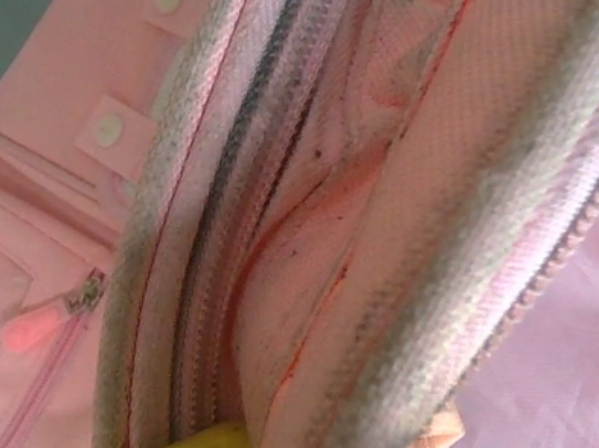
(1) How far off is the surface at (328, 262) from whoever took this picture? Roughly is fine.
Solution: 69 millimeters
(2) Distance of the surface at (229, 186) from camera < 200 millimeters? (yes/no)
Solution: yes
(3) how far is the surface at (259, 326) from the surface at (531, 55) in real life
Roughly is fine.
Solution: 43 millimeters
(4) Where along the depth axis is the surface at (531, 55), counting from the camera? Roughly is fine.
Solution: 59 millimeters
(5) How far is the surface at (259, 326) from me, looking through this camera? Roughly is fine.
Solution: 77 millimeters
